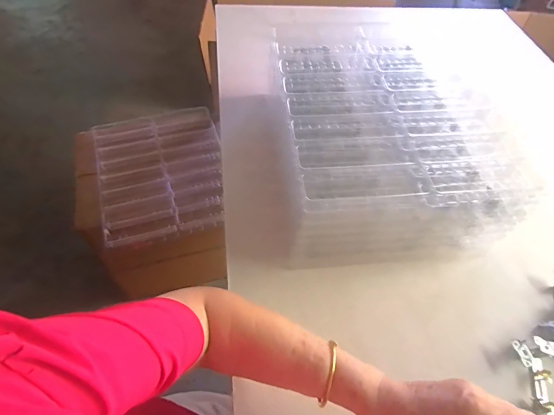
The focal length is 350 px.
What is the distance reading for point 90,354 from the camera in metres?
0.246

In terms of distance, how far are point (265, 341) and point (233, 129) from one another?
466 millimetres

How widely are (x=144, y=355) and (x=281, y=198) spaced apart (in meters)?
0.343

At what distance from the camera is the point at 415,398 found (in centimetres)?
31.0

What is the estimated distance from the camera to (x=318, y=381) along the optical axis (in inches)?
13.64

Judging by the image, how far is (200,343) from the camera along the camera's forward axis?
0.372 meters

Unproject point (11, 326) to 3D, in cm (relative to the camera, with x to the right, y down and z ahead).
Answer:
(-16.9, 7.6, 22.3)

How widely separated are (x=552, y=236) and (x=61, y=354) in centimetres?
73.0

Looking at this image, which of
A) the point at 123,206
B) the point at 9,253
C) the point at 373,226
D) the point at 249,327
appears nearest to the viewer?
the point at 249,327

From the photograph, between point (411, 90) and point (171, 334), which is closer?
point (171, 334)

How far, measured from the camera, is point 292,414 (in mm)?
423

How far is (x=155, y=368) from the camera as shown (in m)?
0.312

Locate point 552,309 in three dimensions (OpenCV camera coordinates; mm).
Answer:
(427, 158, 543)

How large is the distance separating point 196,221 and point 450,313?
591 millimetres

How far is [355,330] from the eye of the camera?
0.500 meters

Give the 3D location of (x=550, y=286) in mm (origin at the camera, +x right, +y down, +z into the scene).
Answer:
(440, 127, 565)

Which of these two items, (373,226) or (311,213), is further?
(373,226)

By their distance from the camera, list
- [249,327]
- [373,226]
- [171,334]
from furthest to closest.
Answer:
[373,226] > [249,327] > [171,334]

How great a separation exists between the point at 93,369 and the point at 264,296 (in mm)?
291

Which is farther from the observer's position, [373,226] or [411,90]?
[411,90]

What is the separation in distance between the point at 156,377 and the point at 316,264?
292 millimetres

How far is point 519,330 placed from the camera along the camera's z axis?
50.8 cm

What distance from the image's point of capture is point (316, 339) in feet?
1.223
